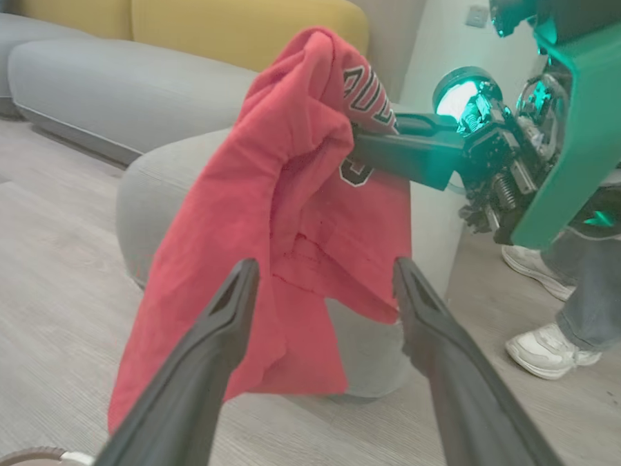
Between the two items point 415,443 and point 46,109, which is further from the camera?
point 46,109

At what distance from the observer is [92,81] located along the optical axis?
117.8 centimetres

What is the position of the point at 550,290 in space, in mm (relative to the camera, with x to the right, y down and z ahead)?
(772, 186, 1025)

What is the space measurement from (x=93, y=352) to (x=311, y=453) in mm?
448

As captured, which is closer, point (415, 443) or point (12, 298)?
point (415, 443)

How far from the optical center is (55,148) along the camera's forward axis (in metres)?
1.379

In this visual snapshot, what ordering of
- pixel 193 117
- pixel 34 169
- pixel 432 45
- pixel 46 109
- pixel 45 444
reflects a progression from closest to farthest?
pixel 45 444, pixel 193 117, pixel 34 169, pixel 46 109, pixel 432 45

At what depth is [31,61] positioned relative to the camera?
51.80 inches

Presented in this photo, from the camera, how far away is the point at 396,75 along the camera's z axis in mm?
1553

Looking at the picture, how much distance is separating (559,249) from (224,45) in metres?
1.627

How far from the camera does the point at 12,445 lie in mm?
512

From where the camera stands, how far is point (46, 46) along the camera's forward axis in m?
1.317

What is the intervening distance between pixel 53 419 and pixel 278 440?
1.187 feet

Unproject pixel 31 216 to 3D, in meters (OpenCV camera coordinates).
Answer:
(-0.792, -0.047, 0.989)

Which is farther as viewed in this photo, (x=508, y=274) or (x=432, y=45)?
(x=432, y=45)

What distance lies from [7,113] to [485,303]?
2109 mm

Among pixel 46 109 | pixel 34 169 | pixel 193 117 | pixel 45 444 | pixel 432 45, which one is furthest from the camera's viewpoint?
pixel 432 45

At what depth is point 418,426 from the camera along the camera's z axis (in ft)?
2.037

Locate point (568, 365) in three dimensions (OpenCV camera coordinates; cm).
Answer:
(60.2, 31.1, 73.7)

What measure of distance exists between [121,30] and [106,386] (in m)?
1.905

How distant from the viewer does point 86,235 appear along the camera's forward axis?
956mm

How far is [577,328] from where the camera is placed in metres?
0.714

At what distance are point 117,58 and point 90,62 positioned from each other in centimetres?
8.8
